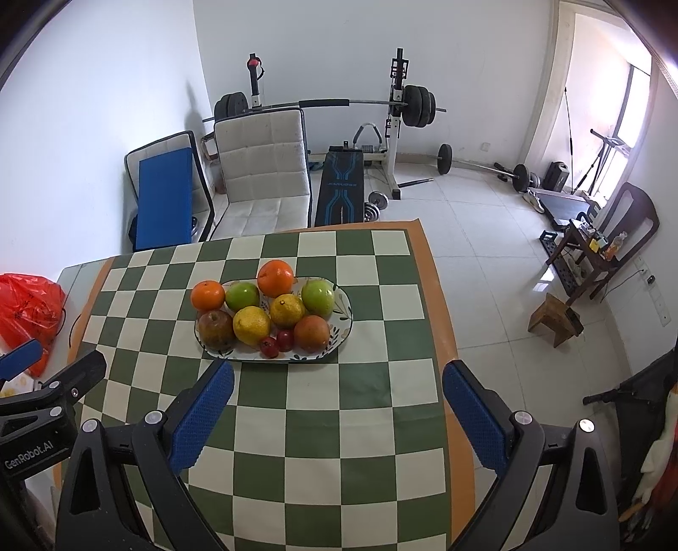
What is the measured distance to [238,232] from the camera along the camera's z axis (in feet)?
3.346

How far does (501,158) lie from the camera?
80.95 inches

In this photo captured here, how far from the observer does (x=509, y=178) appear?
7.035 feet

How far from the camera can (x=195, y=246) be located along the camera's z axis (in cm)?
56.2

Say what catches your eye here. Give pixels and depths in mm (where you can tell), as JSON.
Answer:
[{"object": "red plastic bag", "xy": [28, 305]}, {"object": "reddish fruit", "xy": [311, 333], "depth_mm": 371}, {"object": "green-and-white checked cloth", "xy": [321, 424], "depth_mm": 348}, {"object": "brownish apple", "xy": [216, 329], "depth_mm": 370}, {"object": "oval white plate", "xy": [344, 316], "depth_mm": 429}, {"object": "white chair", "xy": [263, 169], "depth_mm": 1043}]

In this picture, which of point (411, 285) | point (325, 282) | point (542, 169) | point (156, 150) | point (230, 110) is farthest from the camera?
point (542, 169)

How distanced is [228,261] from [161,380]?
0.286 m

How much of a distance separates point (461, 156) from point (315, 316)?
8.226ft

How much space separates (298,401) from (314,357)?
0.074 m

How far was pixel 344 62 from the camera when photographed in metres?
1.409

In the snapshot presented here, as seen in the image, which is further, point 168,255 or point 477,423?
point 168,255

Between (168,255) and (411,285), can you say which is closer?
(411,285)

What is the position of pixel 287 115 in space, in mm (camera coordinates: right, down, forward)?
(-198, -691, 873)

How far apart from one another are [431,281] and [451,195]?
1.760 meters

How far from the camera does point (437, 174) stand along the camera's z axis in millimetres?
2098

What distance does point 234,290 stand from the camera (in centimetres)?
41.7

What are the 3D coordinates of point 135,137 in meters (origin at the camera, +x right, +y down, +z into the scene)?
(-1.043, -0.775, 0.878)

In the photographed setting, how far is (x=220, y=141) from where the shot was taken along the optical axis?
0.921m
